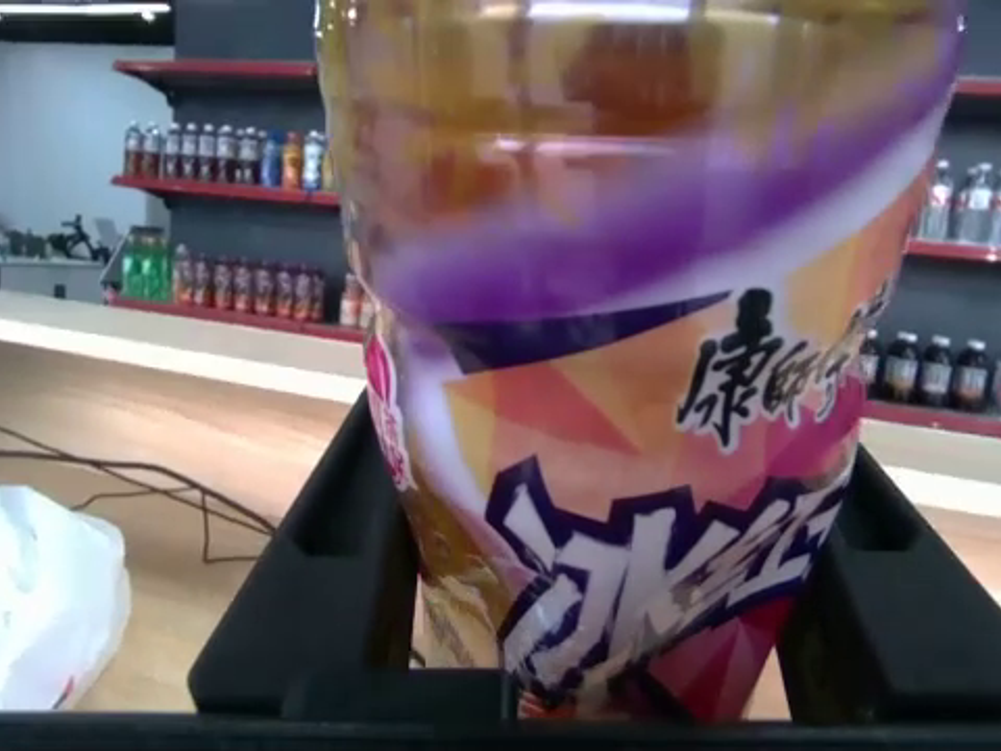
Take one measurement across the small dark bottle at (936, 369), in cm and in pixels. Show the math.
Real span: about 17.4 cm
Opposite edges: (931, 406), (941, 336)
Apparent span = sqrt((941 - 931)^2 + (406 - 336)^2) = 71 px
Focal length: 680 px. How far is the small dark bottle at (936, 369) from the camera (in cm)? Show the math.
Depth = focal length * real span / apparent span = 680 * 17.4 / 71 = 166.6 cm
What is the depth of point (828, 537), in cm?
8.2
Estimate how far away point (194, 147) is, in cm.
202.1
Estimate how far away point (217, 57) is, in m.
2.149
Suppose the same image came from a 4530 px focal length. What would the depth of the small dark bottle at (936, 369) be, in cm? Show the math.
Depth = focal length * real span / apparent span = 4530 * 17.4 / 71 = 1110.2 cm
